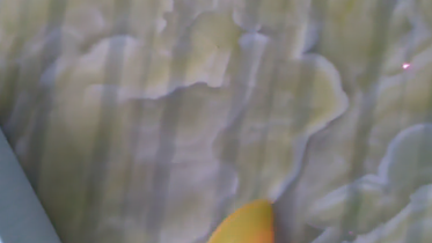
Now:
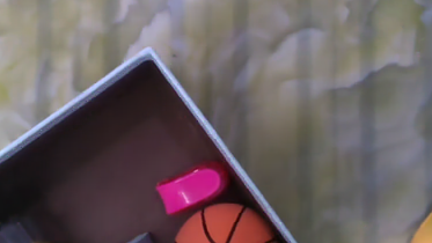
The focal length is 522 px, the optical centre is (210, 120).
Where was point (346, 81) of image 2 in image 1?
[153, 93]
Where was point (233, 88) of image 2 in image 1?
[38, 83]
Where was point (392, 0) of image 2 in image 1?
[212, 17]
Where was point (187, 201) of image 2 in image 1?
out of view
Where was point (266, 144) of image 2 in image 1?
[63, 142]
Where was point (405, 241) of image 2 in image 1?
out of view
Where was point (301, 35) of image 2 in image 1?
[115, 40]
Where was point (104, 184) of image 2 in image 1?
out of view
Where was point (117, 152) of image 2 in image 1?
out of view
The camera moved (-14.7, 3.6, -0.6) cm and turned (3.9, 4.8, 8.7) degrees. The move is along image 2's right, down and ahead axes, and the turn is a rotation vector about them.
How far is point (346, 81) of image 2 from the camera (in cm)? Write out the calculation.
Same point in image 1: (153, 93)
Lens distortion: small
Without the rotation = (153, 93) rotated by (-3.9, -4.8, -8.7) degrees = (108, 141)
Parallax in x = 108 - 346 = -238 px
Pixels from centre = 108 - 210 = -102 px
Depth = (focal length * move right - pixels from centre * move ahead) / parallax = (522 * (-14.7) - (-102) * (-0.6)) / (-238) = (-7673.4 - 61.2) / (-238) = -7734.6 / (-238) = 32.5 cm
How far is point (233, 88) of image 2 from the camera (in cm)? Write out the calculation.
Same point in image 1: (38, 83)
Lens distortion: small
Without the rotation = (38, 83) rotated by (-3.9, -4.8, -8.7) degrees = (-13, 148)
Parallax in x = -13 - 233 = -246 px
Pixels from centre = -13 - 210 = -223 px
Depth = (focal length * move right - pixels from centre * move ahead) / parallax = (522 * (-14.7) - (-223) * (-0.6)) / (-246) = (-7673.4 - 133.8) / (-246) = -7807.2 / (-246) = 31.7 cm
